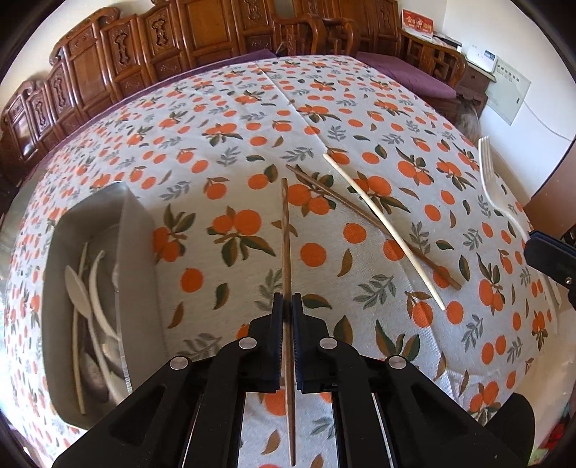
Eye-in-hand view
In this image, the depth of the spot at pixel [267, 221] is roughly 19 cm.
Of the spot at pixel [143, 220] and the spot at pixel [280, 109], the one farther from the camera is the spot at pixel [280, 109].
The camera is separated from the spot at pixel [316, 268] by 17 cm.
